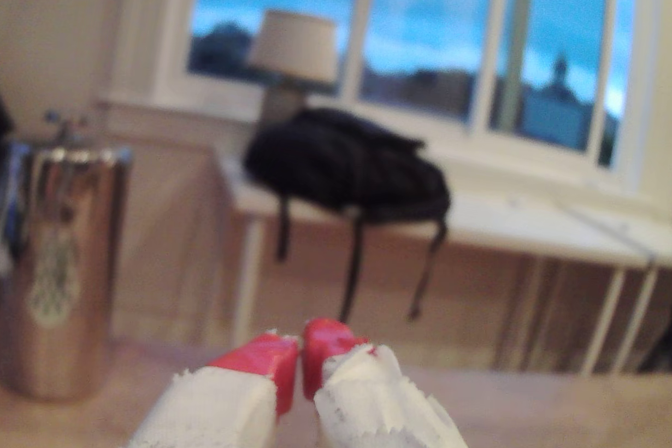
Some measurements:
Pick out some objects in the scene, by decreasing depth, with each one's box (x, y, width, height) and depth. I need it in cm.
1. white desk: [219, 157, 431, 218], 139.0 cm
2. table lamp: [247, 9, 90, 119], 136.9 cm

